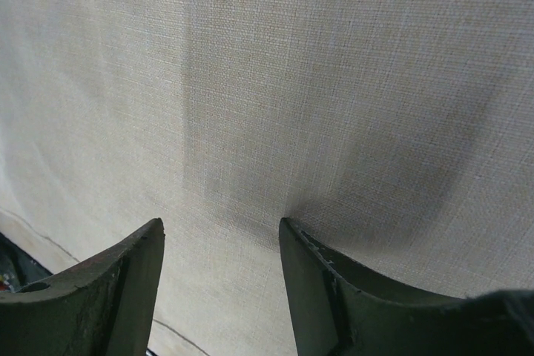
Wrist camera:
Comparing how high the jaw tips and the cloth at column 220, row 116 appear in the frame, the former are lower.
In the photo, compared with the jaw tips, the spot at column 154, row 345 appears lower.
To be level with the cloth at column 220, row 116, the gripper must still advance 3.5cm.
